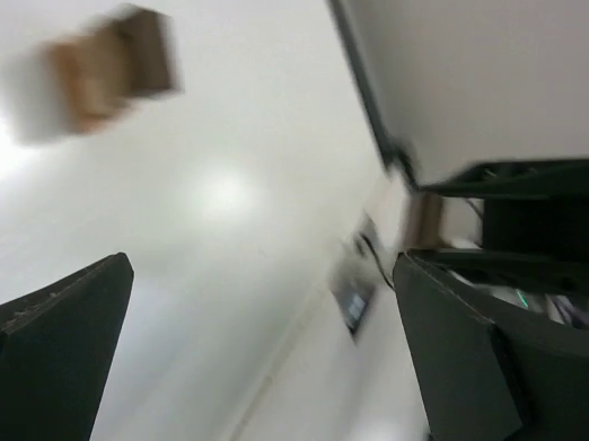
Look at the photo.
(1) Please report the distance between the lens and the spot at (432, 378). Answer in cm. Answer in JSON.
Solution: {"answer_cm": 11.5}
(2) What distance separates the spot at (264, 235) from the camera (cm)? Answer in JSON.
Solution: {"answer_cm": 57.2}
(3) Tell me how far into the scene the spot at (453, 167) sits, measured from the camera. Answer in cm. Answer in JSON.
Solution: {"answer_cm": 106.9}
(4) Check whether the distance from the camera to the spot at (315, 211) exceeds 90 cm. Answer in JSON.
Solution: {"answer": false}
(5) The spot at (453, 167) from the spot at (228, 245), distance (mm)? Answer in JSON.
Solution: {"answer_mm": 735}
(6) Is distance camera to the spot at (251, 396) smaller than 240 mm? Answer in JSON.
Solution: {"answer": false}
